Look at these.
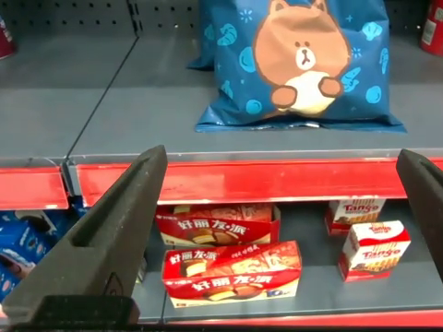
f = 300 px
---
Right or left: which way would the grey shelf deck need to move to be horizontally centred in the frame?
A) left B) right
B
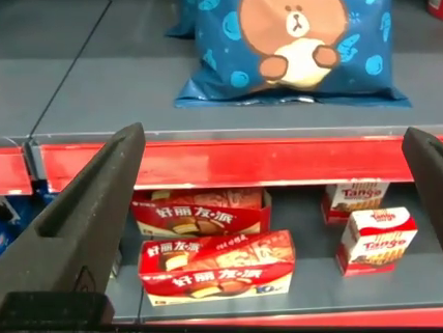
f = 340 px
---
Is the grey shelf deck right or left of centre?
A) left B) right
A
